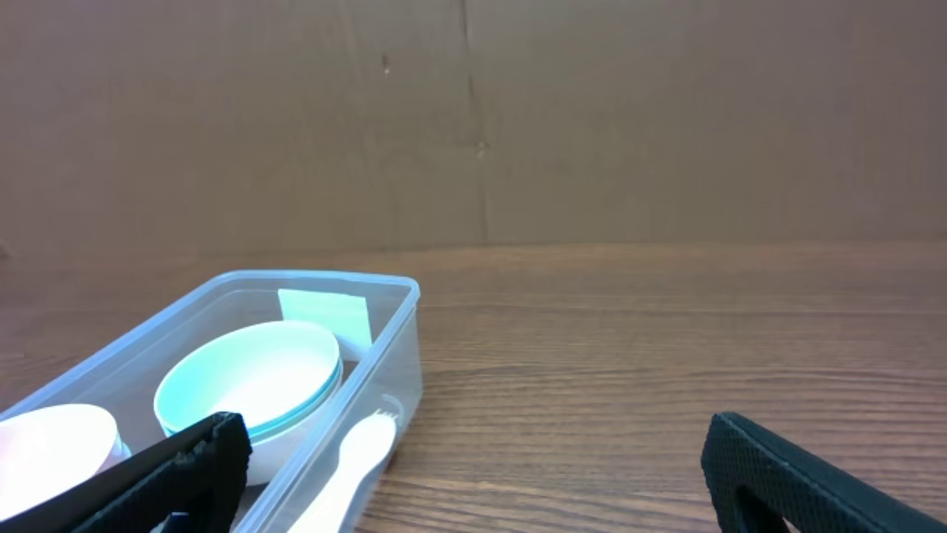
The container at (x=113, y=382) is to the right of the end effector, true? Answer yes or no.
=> no
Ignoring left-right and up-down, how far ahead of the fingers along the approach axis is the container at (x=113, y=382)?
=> ~6.8 inches
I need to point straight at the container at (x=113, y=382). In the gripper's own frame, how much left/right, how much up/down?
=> 9.1 inches to the left, 4.9 inches down
